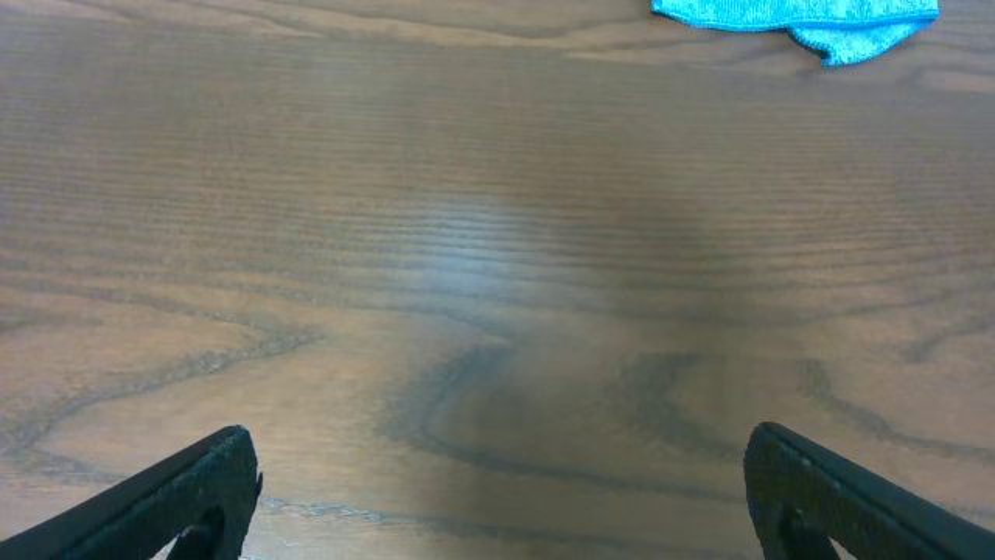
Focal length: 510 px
Input: Along the direction of approach, how far does the cloth @ 851,30 lie ahead of the tips?
Output: The forward offset of the cloth @ 851,30 from the gripper's fingertips along the tool axis is 27.8 cm.
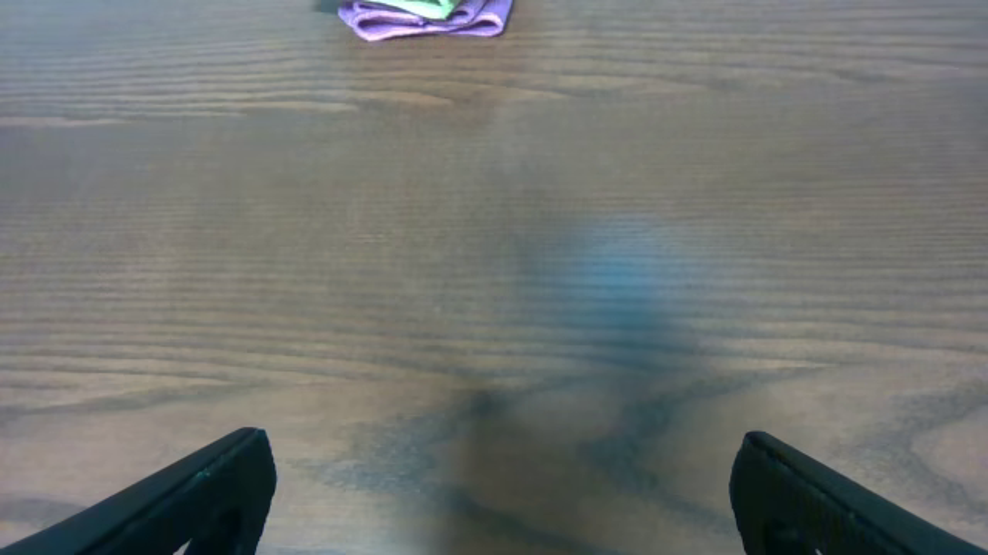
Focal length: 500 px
Input: Along the direction of approach, how far does the purple cloth @ 378,22 lie ahead of the tips?
Output: The forward offset of the purple cloth @ 378,22 from the gripper's fingertips along the tool axis is 31.3 cm.
